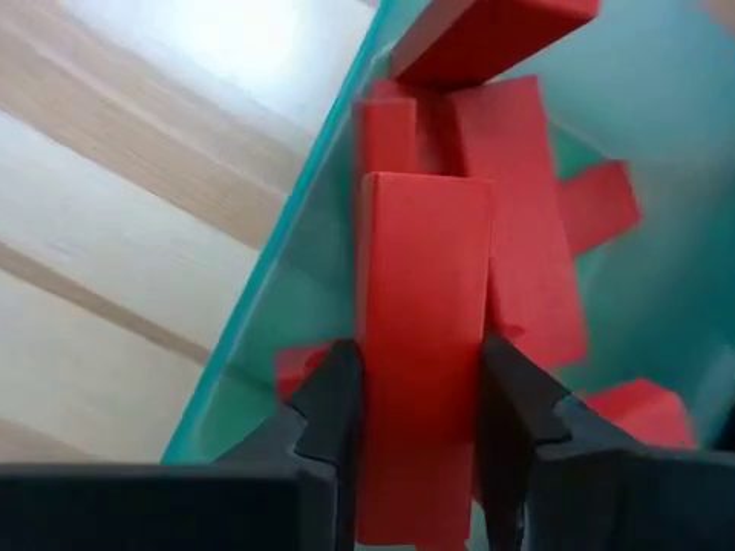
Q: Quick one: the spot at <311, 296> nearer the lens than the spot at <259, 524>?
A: no
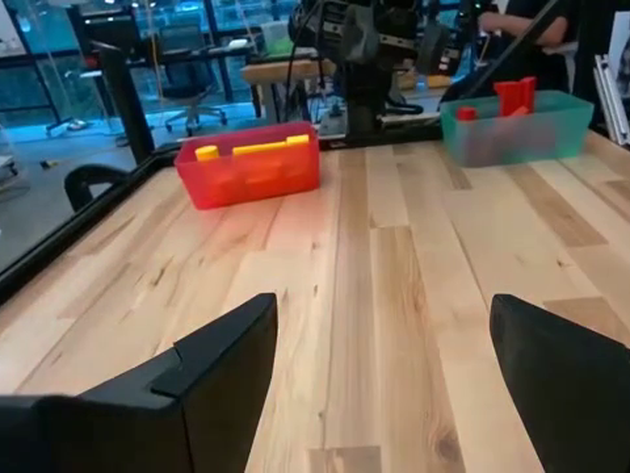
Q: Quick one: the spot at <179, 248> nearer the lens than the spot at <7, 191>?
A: yes
